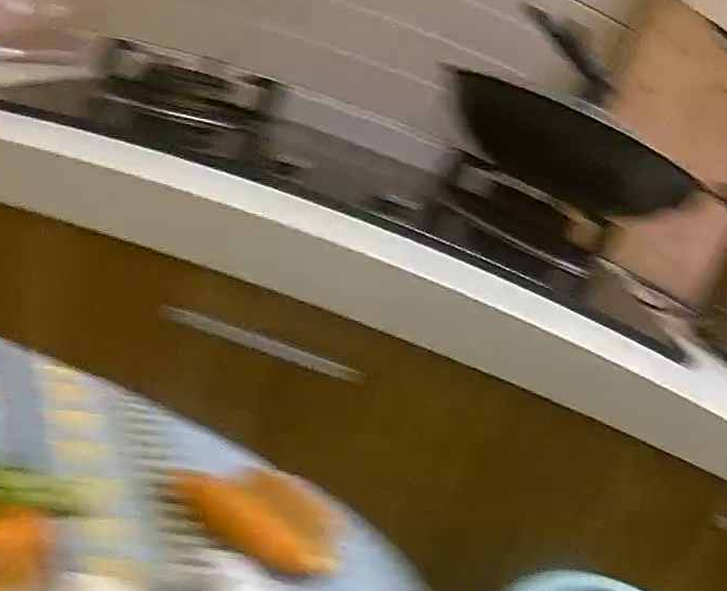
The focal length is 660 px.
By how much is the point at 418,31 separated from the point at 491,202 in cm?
36.2

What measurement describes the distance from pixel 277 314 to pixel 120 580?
0.253 m

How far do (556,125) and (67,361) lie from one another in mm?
477

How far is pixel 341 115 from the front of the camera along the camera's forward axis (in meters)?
0.988

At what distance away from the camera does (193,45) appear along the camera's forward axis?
3.141ft

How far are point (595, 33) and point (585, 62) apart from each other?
0.362 meters

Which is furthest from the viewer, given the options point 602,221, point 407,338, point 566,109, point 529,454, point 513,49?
point 513,49

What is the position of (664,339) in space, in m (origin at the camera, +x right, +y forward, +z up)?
(0.279, 0.568, -0.030)

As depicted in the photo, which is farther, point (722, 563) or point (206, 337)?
point (722, 563)

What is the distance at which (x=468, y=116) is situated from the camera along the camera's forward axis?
0.668 meters

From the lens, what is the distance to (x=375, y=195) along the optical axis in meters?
0.593

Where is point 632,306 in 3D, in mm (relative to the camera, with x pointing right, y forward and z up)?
(274, 637, -2)

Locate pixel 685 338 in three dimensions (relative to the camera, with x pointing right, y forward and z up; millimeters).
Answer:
(367, 689, -34)

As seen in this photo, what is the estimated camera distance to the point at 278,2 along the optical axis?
935 mm

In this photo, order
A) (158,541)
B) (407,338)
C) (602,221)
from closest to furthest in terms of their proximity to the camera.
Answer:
(158,541) → (407,338) → (602,221)

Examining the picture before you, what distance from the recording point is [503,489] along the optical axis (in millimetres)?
525

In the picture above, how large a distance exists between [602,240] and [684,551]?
380 millimetres

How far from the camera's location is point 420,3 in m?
0.926

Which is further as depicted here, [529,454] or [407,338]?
[529,454]

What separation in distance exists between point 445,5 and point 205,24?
1.179 feet

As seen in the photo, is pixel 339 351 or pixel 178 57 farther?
pixel 178 57

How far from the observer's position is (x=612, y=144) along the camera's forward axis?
1.878 ft

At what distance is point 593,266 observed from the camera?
74.4 centimetres
